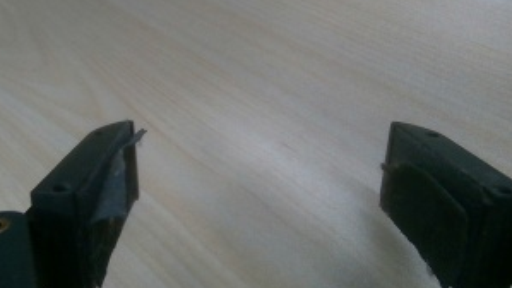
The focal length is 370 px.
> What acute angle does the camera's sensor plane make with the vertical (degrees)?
65
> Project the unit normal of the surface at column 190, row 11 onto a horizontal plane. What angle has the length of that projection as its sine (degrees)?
0
